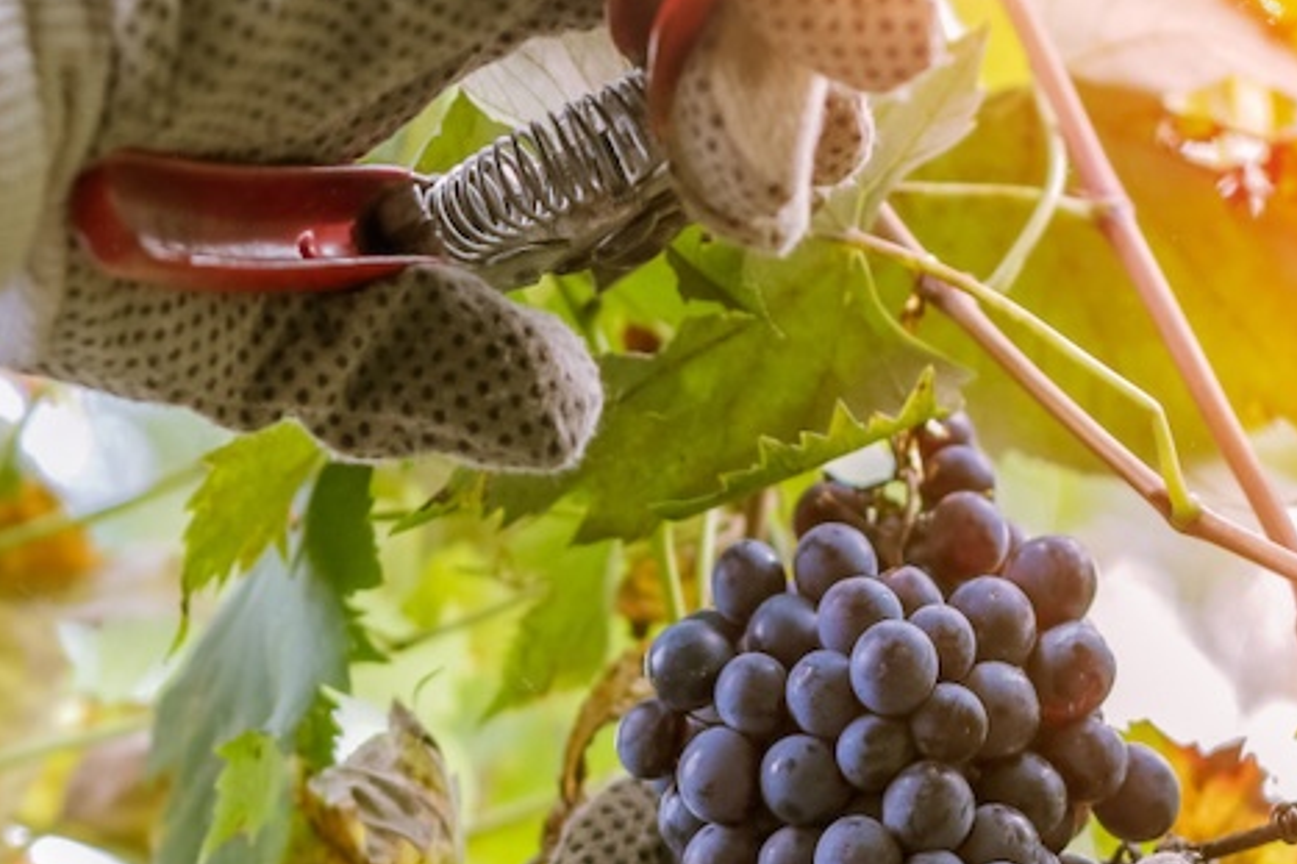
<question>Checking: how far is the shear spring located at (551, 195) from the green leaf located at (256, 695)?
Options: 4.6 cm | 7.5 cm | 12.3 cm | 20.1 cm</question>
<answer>20.1 cm</answer>
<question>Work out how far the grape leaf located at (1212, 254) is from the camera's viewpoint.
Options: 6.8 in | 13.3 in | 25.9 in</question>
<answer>25.9 in</answer>
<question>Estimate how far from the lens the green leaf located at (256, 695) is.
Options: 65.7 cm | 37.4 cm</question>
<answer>65.7 cm</answer>
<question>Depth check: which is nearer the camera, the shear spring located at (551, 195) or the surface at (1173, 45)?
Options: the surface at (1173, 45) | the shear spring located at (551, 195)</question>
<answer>the shear spring located at (551, 195)</answer>
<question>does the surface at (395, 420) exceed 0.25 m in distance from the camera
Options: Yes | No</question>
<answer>Yes</answer>
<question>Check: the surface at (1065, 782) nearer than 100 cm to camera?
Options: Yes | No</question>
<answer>Yes</answer>
